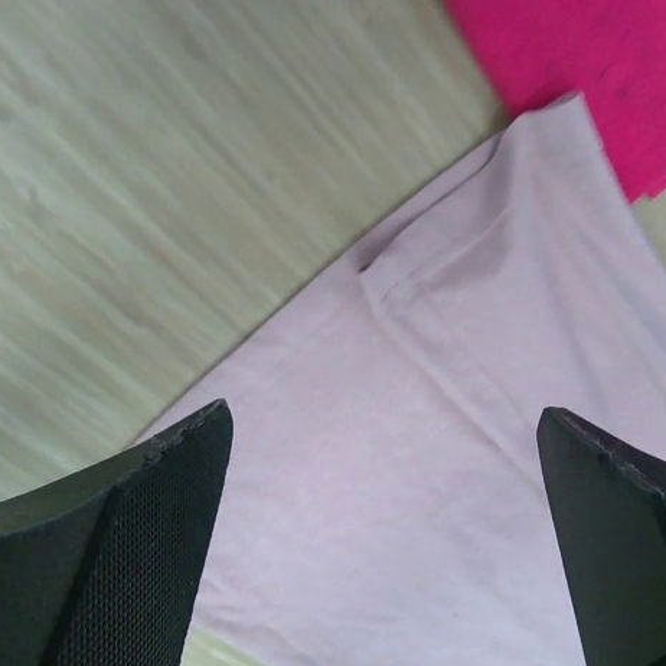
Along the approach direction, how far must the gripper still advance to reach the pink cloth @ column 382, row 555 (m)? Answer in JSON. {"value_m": 0.035}
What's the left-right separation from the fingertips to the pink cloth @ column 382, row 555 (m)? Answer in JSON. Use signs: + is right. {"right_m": -0.007}
